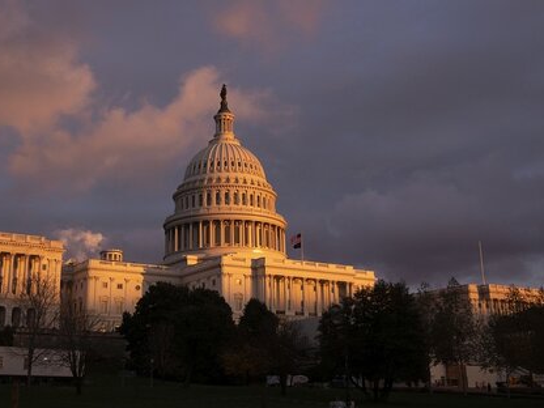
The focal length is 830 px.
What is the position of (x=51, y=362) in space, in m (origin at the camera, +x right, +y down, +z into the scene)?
(-19.97, 14.41, 74.73)

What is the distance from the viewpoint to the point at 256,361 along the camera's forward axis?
71.9 m

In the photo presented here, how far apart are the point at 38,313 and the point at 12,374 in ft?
22.7

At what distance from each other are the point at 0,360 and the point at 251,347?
22.3 metres

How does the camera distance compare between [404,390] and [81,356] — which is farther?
[404,390]

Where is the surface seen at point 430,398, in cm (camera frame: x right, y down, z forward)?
(1278, 1566, 6809)

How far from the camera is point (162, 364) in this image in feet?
254

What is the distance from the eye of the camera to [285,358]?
69472 mm

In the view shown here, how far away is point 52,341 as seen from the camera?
75.8 metres

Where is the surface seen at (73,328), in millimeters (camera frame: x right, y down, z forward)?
(-16324, 10296, 68038)

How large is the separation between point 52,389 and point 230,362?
17.1 metres

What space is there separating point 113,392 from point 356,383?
1948 centimetres

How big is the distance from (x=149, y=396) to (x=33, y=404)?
38.4 ft

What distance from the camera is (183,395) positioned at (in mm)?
59466

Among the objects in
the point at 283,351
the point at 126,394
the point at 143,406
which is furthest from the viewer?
the point at 283,351

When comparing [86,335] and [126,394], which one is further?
[86,335]

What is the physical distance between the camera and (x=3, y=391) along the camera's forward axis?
56.2 m

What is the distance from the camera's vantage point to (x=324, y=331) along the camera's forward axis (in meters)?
65.2

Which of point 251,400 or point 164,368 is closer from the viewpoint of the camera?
point 251,400

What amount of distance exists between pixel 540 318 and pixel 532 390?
7.22 metres

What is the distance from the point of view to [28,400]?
49.1 meters

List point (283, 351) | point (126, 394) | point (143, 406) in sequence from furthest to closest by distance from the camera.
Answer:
point (283, 351)
point (126, 394)
point (143, 406)

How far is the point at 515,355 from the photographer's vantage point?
76.5 metres
